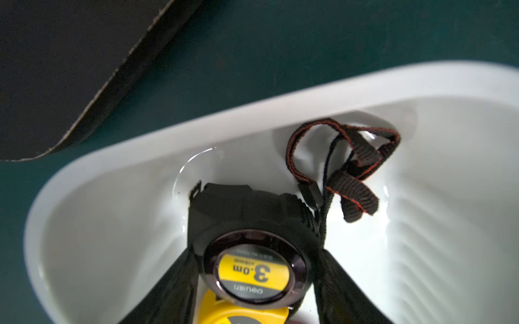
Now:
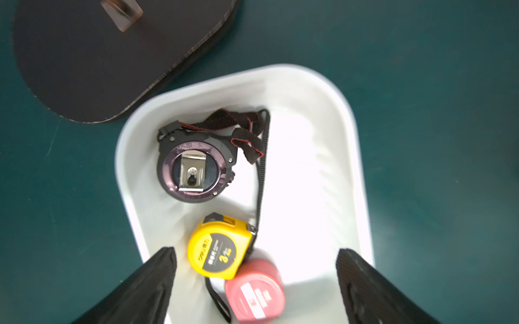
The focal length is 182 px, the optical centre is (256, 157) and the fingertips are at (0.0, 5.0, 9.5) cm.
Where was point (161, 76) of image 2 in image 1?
[112, 74]
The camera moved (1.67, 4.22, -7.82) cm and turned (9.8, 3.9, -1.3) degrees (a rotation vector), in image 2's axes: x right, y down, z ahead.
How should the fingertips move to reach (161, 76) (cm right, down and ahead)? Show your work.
Same point in image 1: (112, 74)
Lens distortion: small
Corrected for the turn = (112, 74) rotated by (-9.8, -3.9, 1.3) degrees = (102, 102)
Shift in x = 102 − 161 = -59 px
Pixels from centre = 102 − 256 = -154 px
Depth = (focal length × move right − pixels from centre × move ahead) ÷ shift = (182 × 1.67 − (-154) × (-7.82)) ÷ (-59) = (303.94 − 1204.28) ÷ (-59) = -900.34 ÷ (-59) = 15.3 cm
Right of the camera ≈ -8.1 cm
Down from the camera ≈ -6.4 cm
From the fingertips = (right, down, depth) − fingertips = (-8.1, -6.4, 15.3) − (0.0, 5.0, 9.5) = (-8.1, -11.4, 5.8) cm
Between the fingers? no
